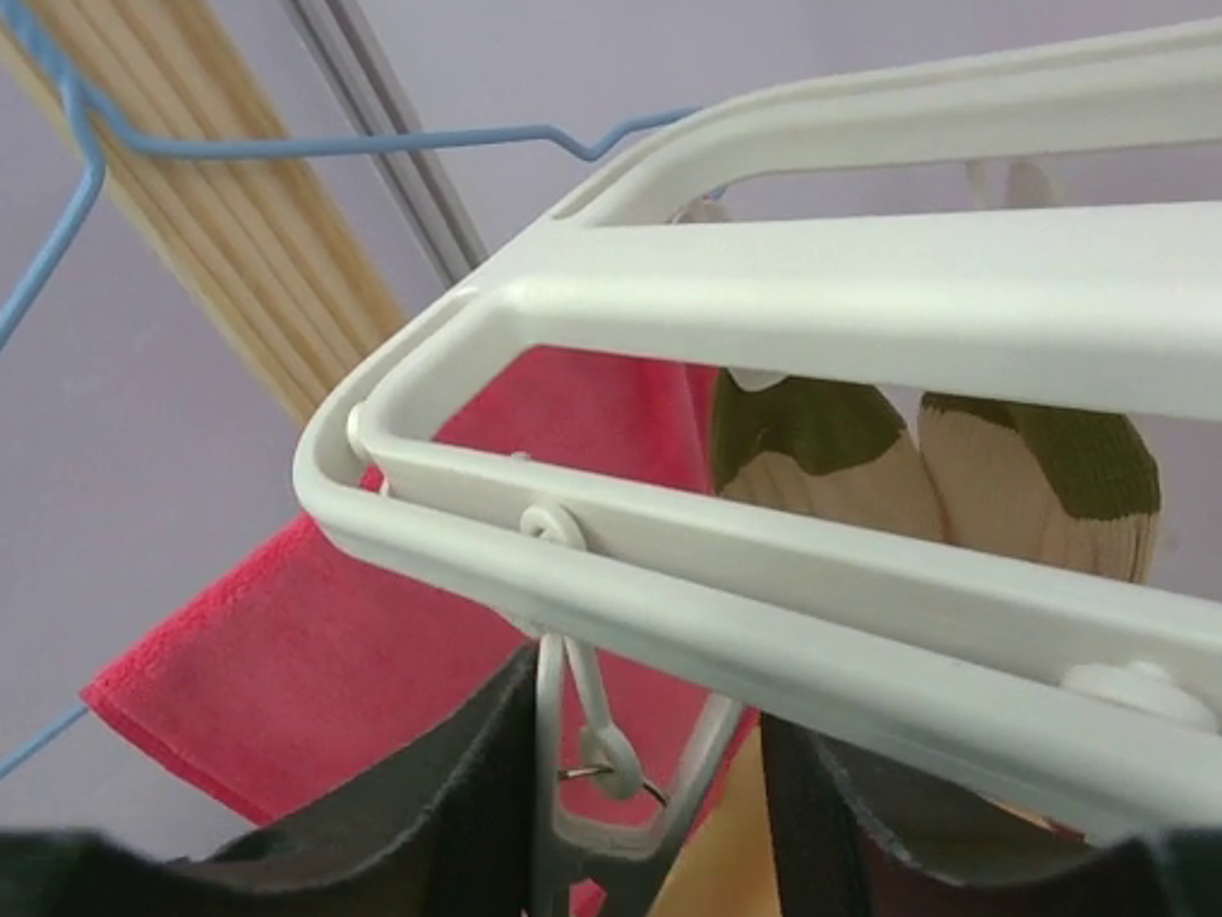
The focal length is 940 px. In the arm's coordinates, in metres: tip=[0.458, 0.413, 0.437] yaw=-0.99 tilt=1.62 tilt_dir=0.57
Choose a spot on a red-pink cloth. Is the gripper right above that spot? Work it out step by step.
Red-pink cloth: pixel (315, 661)
Where the gripper would land: (649, 663)
Offset right in the picture ~ -0.143 m
Offset up in the picture ~ 0.092 m
Picture right, in the arm's axes = (cos(yaw), sin(yaw)) = (cos(-0.99), sin(-0.99)) = (0.549, -0.836)
Picture up, in the arm's axes = (-sin(yaw), cos(yaw)) = (0.836, 0.549)
Move = offset right * picture right + offset up * picture up = -0.143 * (0.549, -0.836) + 0.092 * (0.836, 0.549) = (-0.002, 0.170) m
New position = tip + move = (0.458, 0.413) + (-0.002, 0.170) = (0.456, 0.583) m
Distance to move = sqrt((-0.002)**2 + 0.170**2) = 0.170 m
Lined up (within 0.02 m)? 0.170 >= 0.02, so no
